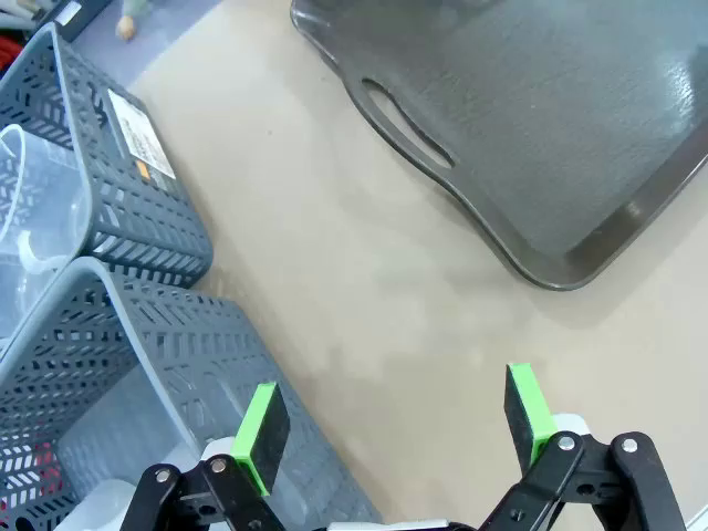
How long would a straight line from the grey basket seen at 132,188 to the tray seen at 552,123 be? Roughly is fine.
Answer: 10 in
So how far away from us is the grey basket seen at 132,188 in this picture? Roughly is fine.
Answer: 8 in
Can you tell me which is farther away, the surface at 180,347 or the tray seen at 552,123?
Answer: the tray seen at 552,123
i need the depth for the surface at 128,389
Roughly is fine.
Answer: 11 in
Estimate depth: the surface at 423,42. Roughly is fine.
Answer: 10 in
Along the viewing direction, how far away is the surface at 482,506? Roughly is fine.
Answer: 9 in
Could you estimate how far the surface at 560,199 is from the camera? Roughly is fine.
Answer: 9 in
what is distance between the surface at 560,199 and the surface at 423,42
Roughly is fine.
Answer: 6 in
